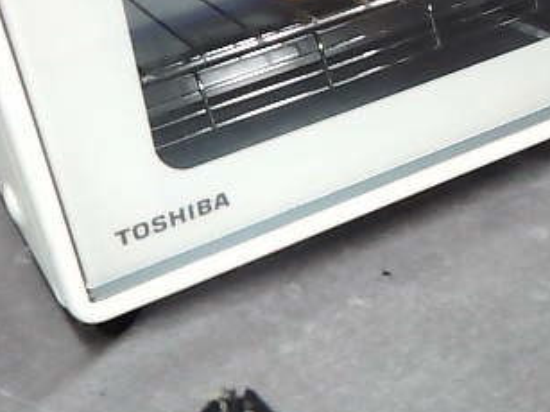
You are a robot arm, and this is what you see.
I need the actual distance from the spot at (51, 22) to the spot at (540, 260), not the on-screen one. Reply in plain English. The real-world distance between the spot at (51, 22) and the spot at (540, 260) is approximately 20.0 cm.
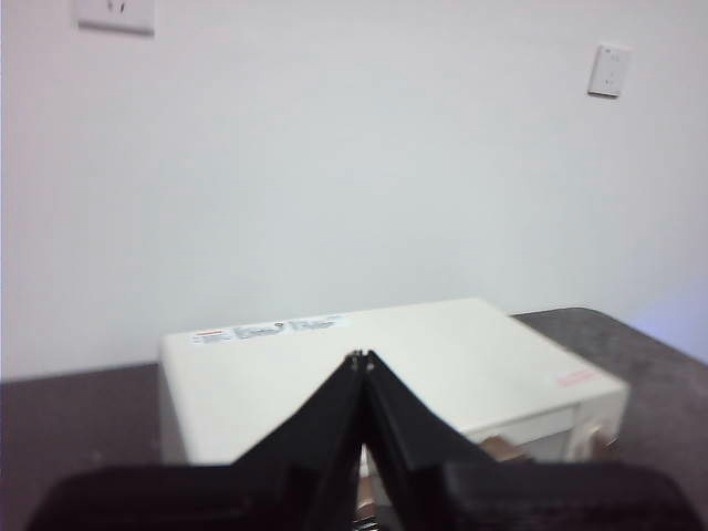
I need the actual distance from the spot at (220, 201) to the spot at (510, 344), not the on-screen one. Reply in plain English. The real-world distance between the spot at (220, 201) and the spot at (510, 344) is approximately 45.9 cm.
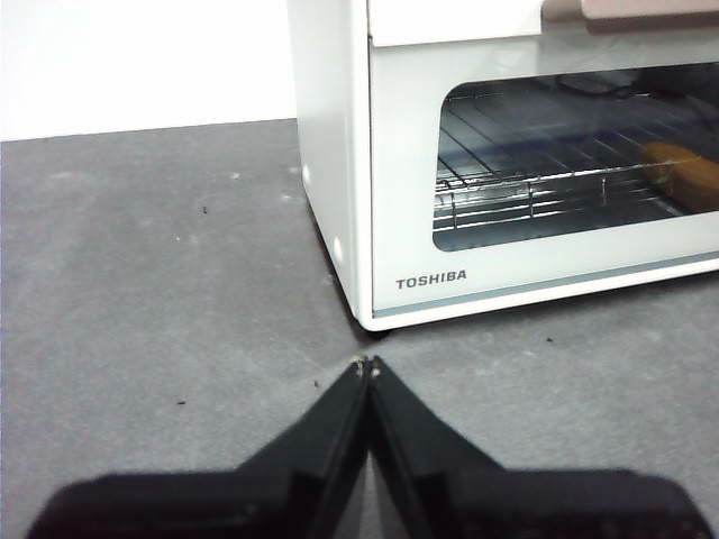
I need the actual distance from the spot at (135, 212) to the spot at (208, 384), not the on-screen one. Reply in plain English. The real-world distance between the spot at (135, 212) and the spot at (208, 384) is approximately 25.2 cm.
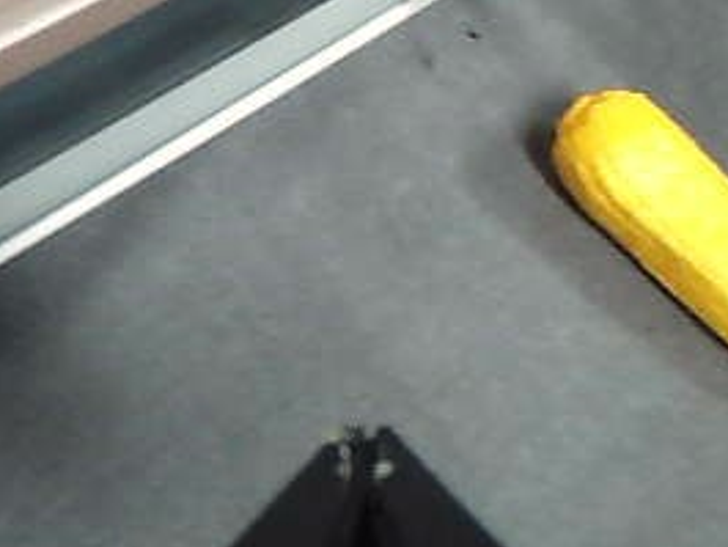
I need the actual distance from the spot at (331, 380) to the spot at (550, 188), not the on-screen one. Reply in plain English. The real-world distance between the spot at (331, 380) and the spot at (550, 188) is approximately 11.5 cm.
